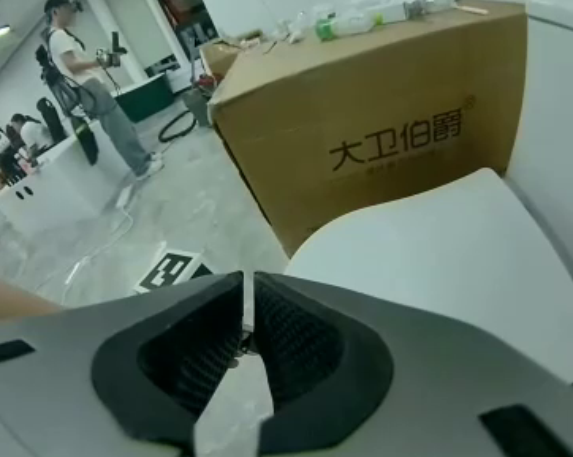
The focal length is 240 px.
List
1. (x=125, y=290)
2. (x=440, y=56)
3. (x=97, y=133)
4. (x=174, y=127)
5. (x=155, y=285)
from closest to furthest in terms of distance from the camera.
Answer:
(x=155, y=285)
(x=440, y=56)
(x=125, y=290)
(x=97, y=133)
(x=174, y=127)

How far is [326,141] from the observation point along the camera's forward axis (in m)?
0.517

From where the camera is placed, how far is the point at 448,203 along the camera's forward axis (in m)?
0.377

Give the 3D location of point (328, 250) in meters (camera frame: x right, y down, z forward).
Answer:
(0.072, 0.039, 0.427)

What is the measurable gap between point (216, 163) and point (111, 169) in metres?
1.048

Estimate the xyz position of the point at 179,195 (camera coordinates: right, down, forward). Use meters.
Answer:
(-0.673, -0.189, 1.414)

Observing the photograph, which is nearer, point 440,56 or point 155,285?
point 155,285

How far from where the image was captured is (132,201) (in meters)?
1.533

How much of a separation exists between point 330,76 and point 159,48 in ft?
13.561

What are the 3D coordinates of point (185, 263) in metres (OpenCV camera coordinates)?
(-0.102, 0.039, 0.240)

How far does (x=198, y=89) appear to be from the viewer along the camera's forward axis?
1687 millimetres

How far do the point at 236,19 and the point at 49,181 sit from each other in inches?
125.31

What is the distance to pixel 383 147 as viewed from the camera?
53.5cm

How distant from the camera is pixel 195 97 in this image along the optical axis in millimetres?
1722

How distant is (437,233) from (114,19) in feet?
15.902

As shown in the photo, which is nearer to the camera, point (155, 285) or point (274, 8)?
point (155, 285)

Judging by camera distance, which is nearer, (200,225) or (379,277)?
(379,277)

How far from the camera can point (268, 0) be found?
7.642 ft

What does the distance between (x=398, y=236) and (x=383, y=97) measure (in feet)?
0.933

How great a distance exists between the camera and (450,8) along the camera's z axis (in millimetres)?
422

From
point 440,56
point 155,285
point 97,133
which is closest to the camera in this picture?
point 155,285

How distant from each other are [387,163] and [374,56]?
268 mm

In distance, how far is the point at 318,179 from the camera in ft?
1.972
